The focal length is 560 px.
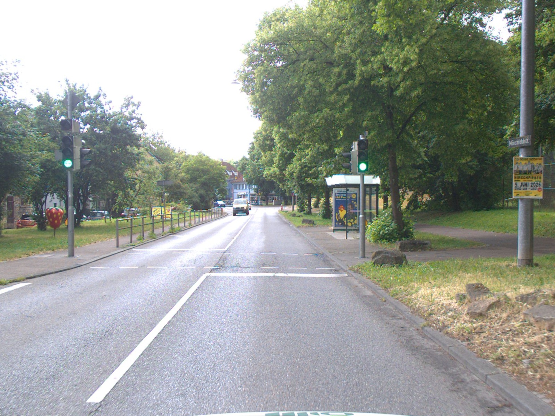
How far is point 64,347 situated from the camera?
6191 mm

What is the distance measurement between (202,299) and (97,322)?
2.18 m

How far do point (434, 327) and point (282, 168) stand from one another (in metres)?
38.2

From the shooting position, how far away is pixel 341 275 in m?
12.8

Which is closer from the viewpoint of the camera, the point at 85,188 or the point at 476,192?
the point at 85,188

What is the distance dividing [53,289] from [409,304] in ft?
22.0

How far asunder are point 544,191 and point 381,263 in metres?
3.87

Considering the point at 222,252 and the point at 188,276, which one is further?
the point at 222,252

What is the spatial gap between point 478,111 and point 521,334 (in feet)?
65.3

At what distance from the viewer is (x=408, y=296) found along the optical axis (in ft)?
29.1

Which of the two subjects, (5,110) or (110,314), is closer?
(110,314)

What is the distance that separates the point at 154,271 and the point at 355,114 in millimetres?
9997

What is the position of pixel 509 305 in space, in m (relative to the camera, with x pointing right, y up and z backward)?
(2.67, -1.07, -6.43)

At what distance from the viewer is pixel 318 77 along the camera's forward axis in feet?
63.6

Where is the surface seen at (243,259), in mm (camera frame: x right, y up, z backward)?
(-981, -1424, -16122)

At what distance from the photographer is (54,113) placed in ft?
89.5

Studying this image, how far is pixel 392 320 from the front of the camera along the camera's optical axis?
299 inches

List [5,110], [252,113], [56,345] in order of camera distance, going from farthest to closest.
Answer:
1. [252,113]
2. [5,110]
3. [56,345]

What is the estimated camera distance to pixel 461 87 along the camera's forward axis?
21.3 metres

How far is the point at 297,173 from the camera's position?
41.5 m

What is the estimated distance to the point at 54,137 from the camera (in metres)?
28.0

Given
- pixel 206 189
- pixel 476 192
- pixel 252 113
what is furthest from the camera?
pixel 206 189

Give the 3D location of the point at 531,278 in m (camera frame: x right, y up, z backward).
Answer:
(4.34, -1.15, -9.54)
